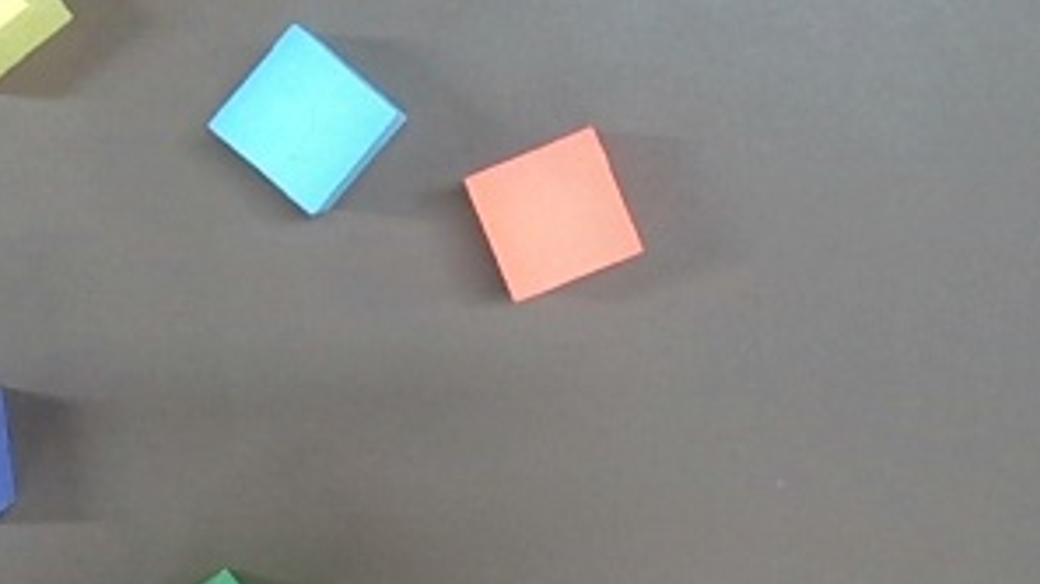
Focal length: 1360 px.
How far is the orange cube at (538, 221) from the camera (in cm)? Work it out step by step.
Actual size ~ 6.1 cm
Edges: (491, 241), (617, 189)
Apparent size = sqrt((617 - 491)**2 + (241 - 189)**2) = 136 px
Depth = focal length * actual size / apparent size = 1360 * 6.1 / 136 = 61.0 cm
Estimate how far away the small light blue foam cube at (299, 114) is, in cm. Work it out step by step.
Actual size ~ 6.2 cm
Edges: (253, 75), (362, 168)
Apparent size = sqrt((362 - 253)**2 + (168 - 75)**2) = 143 px
Depth = focal length * actual size / apparent size = 1360 * 6.2 / 143 = 59.0 cm
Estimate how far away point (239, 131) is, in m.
0.597
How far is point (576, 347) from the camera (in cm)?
67.3
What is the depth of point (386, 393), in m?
0.679
